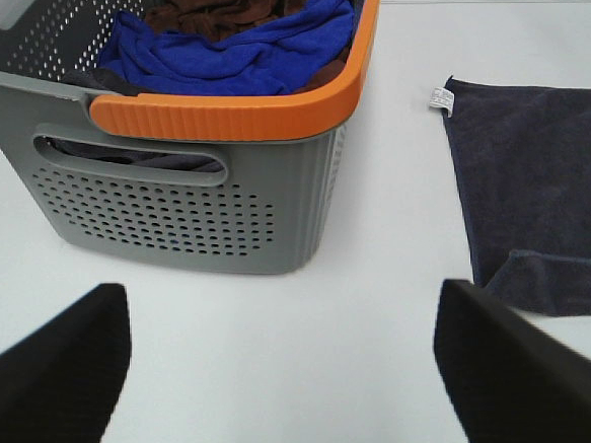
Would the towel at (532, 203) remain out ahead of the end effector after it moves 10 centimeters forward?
yes
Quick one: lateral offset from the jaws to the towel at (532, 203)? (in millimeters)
233 millimeters to the right
